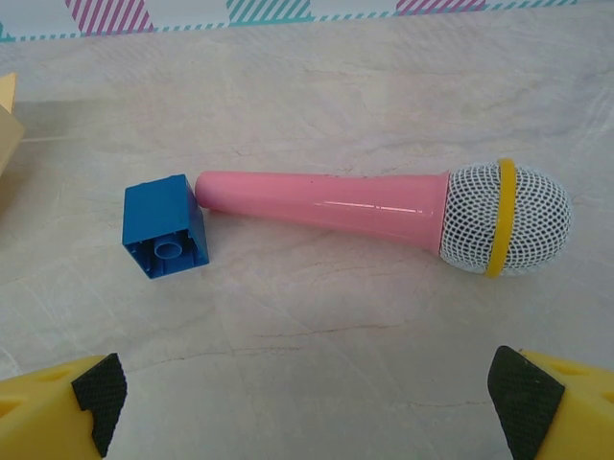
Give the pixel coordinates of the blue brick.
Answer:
(165, 224)
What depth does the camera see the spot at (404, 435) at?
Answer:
5.5 in
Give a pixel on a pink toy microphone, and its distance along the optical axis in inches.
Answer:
(366, 207), 6.9 in
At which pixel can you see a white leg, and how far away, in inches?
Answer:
not in view
